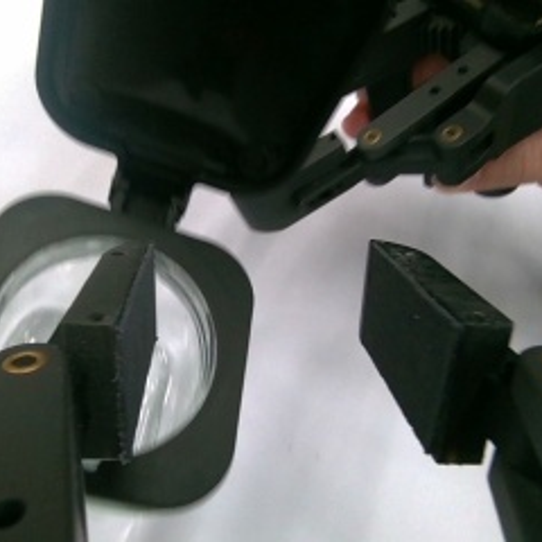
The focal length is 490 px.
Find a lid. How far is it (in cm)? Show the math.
Pixel: (197, 84)
Opposite edges: (41, 95), (339, 95)
Size in pixels = 339 − 41 = 298 px
Real size ≈ 7.3 cm
Depth = focal length × real size / size in pixels = 490 × 7.3 / 298 = 12.0 cm
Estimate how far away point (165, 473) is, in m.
0.11
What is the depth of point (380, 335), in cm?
9.7
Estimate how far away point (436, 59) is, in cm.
17.4
